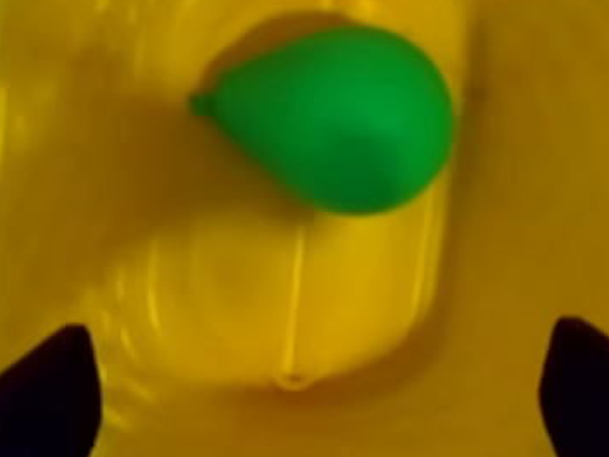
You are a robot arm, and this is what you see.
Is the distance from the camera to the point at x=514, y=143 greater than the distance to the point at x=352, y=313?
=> No.
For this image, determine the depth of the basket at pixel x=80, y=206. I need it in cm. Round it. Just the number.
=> 22
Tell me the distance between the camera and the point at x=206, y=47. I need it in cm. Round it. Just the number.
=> 24
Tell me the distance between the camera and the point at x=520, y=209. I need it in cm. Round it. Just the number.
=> 24
